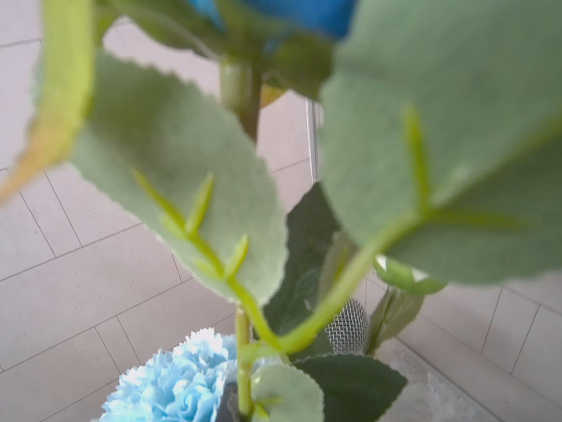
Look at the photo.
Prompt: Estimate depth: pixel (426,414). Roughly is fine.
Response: roughly 472 millimetres

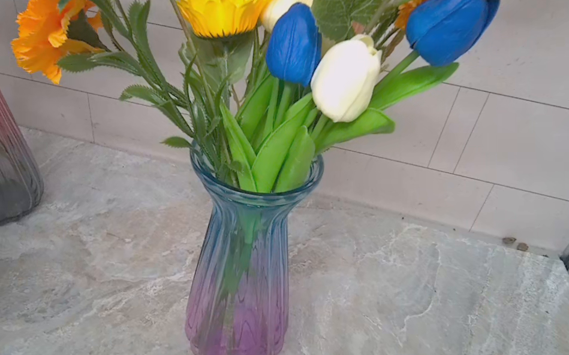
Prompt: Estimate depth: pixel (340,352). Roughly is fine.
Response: roughly 432 millimetres

